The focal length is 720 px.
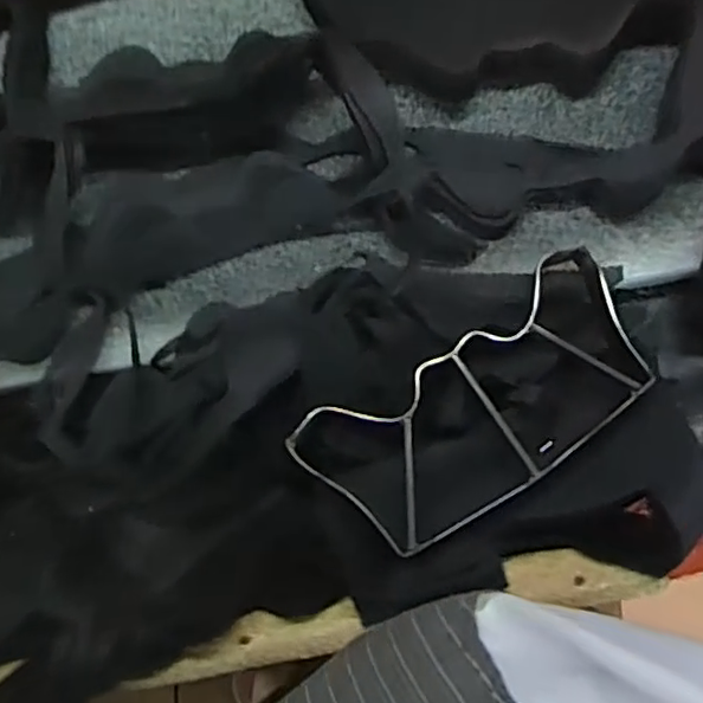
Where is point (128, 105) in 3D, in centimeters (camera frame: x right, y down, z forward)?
(-16.9, -18.6, 54.2)

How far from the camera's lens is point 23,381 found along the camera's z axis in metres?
0.546

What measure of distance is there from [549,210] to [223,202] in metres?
0.255

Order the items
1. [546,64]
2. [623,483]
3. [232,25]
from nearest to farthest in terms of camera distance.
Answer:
[623,483] < [546,64] < [232,25]

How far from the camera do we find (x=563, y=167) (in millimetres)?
545

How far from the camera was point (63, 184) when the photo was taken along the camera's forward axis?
0.537m

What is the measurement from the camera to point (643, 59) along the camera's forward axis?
57.0 cm

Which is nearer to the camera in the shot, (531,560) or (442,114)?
(531,560)

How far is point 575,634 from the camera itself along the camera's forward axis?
250 millimetres

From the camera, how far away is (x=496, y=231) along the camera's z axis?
550 mm

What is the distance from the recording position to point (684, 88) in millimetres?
513

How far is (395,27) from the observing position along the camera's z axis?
64.2 centimetres

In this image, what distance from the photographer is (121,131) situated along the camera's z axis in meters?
0.547

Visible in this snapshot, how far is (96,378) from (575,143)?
411 mm

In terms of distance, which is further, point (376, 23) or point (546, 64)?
point (376, 23)

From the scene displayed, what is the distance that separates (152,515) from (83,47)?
388 mm

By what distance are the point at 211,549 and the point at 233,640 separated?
0.208 feet

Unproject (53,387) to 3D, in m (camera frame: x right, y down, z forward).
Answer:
(-0.222, 0.027, 0.535)

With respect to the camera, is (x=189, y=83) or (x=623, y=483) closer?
(x=623, y=483)

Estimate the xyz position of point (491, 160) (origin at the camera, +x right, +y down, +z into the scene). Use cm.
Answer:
(10.8, -14.7, 55.2)

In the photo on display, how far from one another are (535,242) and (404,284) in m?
0.116

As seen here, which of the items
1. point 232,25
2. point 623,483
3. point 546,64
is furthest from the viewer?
point 232,25

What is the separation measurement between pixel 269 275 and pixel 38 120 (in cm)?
20.5
